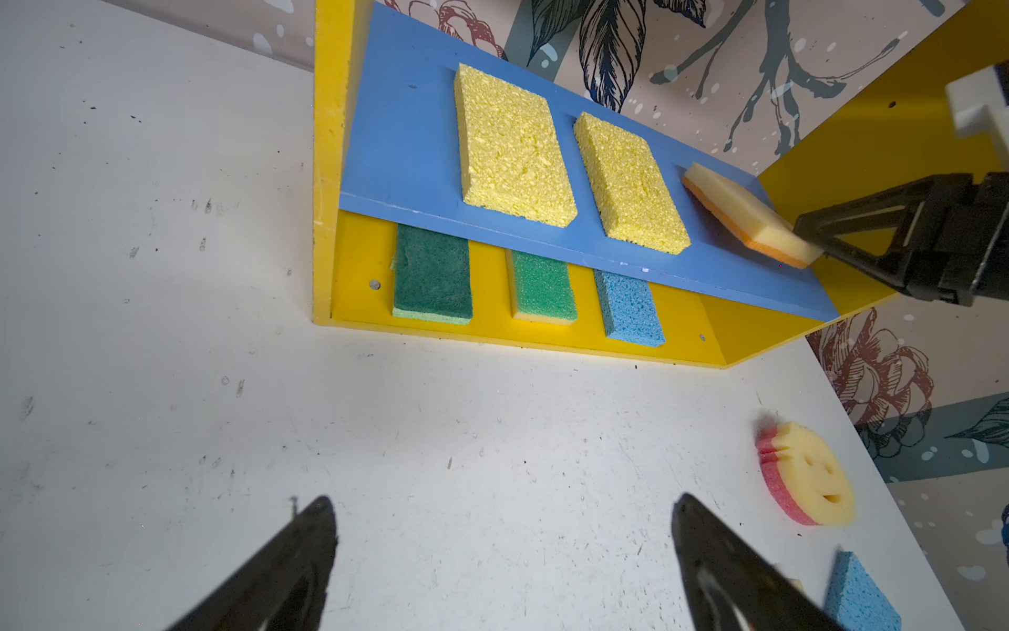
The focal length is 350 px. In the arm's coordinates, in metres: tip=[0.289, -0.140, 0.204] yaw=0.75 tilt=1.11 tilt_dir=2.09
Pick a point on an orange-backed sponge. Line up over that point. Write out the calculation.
Orange-backed sponge: at (748, 219)
Spot straight below the gripper: (381, 542)
Error right in the image ≈ 0.227 m
Error up in the image ≈ 0.210 m
Image right, in the arm's axes = (cos(yaw), sin(yaw)) = (cos(0.75), sin(0.75)) = (0.732, 0.682)
Image up, in the arm's axes = (-sin(yaw), cos(yaw)) = (-0.682, 0.732)
Move = error right × image right + error up × image up = 0.227 × (0.732, 0.682) + 0.210 × (-0.682, 0.732) = (0.023, 0.309) m
New position = tip + move = (0.289, -0.140) + (0.023, 0.309) = (0.312, 0.169) m
Distance to move = √(0.023² + 0.309²) = 0.310 m
Lined up before the move (within 0.02 m)? 0.310 ≥ 0.02, so no
